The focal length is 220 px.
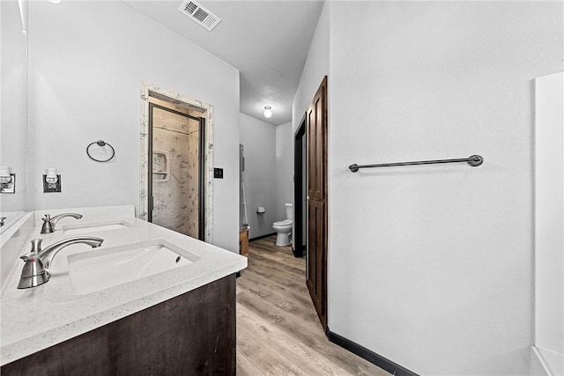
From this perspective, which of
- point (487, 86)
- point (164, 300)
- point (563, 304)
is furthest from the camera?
point (487, 86)

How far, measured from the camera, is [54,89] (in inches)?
56.4

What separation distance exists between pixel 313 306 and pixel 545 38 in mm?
2119

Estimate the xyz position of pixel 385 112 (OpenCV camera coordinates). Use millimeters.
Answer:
(610, -446, 1268)

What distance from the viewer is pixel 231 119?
2.60 metres

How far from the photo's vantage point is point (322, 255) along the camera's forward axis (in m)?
1.74

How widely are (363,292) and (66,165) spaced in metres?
2.16

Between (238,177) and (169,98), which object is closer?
(169,98)

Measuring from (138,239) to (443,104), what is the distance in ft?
5.30

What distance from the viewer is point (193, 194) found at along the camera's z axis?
2.53 metres

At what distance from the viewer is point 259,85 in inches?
123

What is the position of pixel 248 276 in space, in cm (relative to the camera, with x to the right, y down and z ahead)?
(-40, 105, 254)

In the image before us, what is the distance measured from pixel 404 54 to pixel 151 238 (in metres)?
1.65

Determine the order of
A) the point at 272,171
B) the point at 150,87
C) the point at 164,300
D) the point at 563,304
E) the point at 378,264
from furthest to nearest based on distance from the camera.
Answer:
the point at 272,171 → the point at 150,87 → the point at 378,264 → the point at 563,304 → the point at 164,300

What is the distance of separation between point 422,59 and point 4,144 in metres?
2.05

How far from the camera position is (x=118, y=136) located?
1.71 meters

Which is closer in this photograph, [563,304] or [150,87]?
[563,304]

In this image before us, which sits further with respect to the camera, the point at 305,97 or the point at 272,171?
the point at 272,171

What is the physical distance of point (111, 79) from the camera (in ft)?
5.51

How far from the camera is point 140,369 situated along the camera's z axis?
55cm

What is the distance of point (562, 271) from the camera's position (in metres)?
0.78

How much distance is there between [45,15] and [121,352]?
2.12m

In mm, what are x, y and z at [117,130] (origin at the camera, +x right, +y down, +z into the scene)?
(-1302, -454, 1705)
